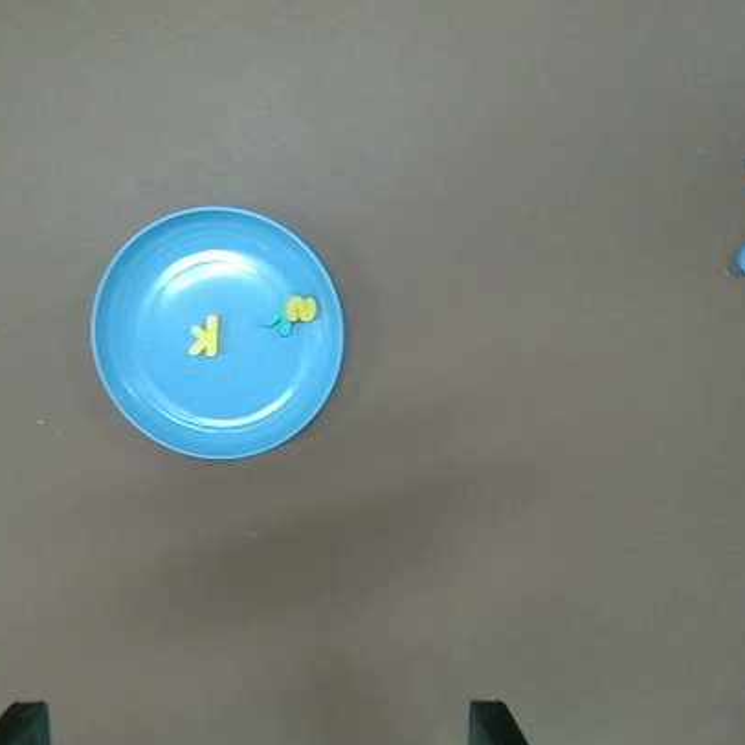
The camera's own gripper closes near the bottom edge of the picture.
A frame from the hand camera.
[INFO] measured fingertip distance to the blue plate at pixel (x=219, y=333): 44.6 centimeters
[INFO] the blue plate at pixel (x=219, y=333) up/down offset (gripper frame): up 11.9 centimeters
